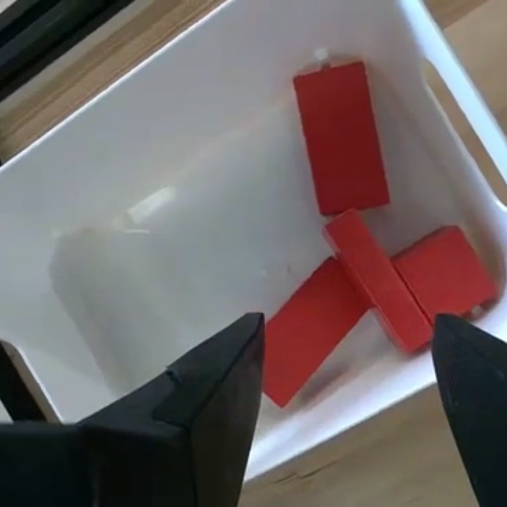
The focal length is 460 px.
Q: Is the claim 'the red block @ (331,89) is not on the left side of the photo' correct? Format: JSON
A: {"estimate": "yes"}
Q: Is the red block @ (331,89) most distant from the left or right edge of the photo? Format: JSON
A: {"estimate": "left"}
